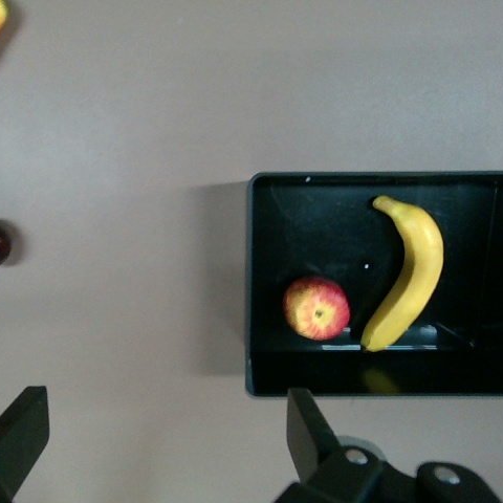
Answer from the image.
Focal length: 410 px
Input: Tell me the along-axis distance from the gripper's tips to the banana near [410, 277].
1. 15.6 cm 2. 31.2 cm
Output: 2
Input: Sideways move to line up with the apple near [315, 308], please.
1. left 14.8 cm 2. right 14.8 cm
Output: 2
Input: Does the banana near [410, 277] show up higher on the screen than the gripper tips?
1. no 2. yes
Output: 2
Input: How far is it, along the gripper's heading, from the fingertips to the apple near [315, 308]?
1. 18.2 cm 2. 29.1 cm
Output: 2
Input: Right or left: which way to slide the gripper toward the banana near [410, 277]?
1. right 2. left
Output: 1
